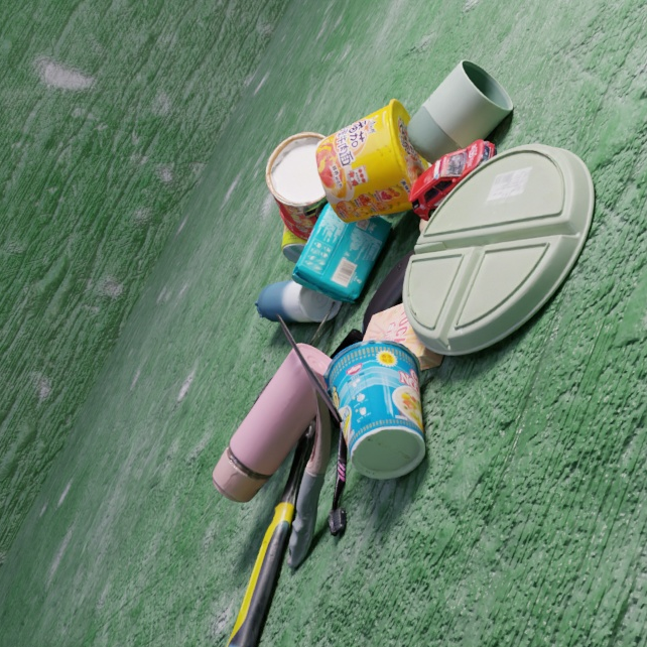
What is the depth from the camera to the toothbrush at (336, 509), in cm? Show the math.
Opposite edges: (340, 429), (338, 536)
True size across the line of sight ~ 11.5 cm
Size in pixels = sqrt((340 - 338)**2 + (536 - 429)**2) = 107 px
Focal length ~ 920 px
Depth = focal length * true size / size in pixels = 920 * 11.5 / 107 = 98.9 cm
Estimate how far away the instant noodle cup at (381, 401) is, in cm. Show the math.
Opposite edges: (361, 341), (396, 478)
True size across the line of sight ~ 13.5 cm
Size in pixels = sqrt((396 - 361)**2 + (478 - 341)**2) = 141 px
Depth = focal length * true size / size in pixels = 920 * 13.5 / 141 = 88.1 cm
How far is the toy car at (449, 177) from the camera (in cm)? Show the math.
Opposite edges: (412, 210), (486, 140)
True size across the line of sight ~ 11.2 cm
Size in pixels = sqrt((486 - 412)**2 + (210 - 140)**2) = 102 px
Depth = focal length * true size / size in pixels = 920 * 11.2 / 102 = 101.0 cm
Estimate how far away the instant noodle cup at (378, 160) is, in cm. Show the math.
Opposite edges: (371, 113), (408, 210)
True size across the line of sight ~ 12.9 cm
Size in pixels = sqrt((408 - 371)**2 + (210 - 113)**2) = 104 px
Depth = focal length * true size / size in pixels = 920 * 12.9 / 104 = 114.1 cm
